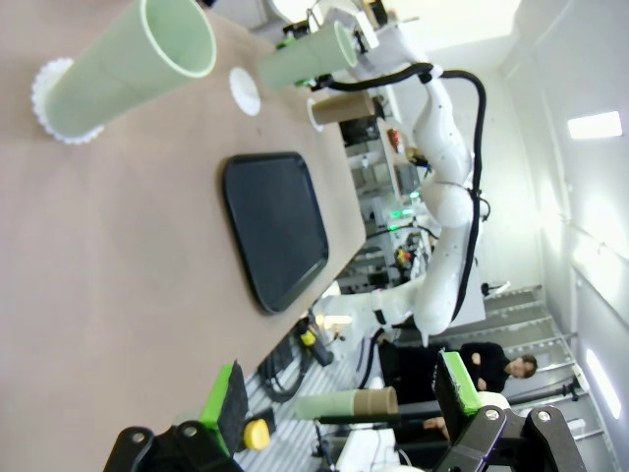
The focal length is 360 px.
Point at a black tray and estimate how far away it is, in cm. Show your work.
Location: (275, 228)
Edges: (257, 154), (297, 297)
Size in pixels = sqrt((297 - 257)^2 + (297 - 154)^2) = 148 px
Physical size ≈ 26.5 cm
Depth = focal length * physical size / size in pixels = 360 * 26.5 / 148 = 64.5 cm
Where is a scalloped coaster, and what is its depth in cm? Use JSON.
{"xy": [46, 97], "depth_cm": 25.5}
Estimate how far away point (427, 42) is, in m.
3.320
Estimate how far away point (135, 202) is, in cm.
35.7
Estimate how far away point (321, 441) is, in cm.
81.7
